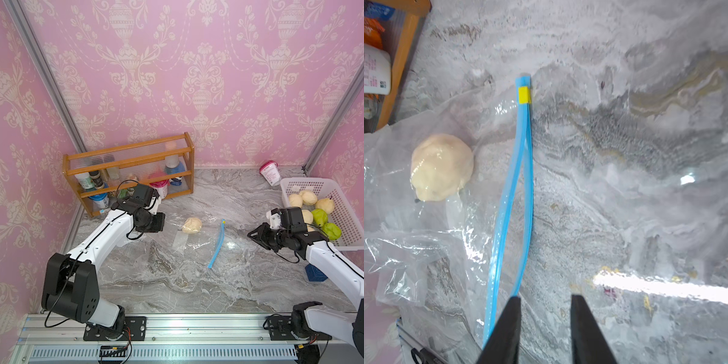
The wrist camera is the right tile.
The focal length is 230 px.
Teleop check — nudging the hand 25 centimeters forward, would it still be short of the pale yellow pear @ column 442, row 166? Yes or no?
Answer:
no
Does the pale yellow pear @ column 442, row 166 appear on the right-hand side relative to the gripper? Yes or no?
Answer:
no
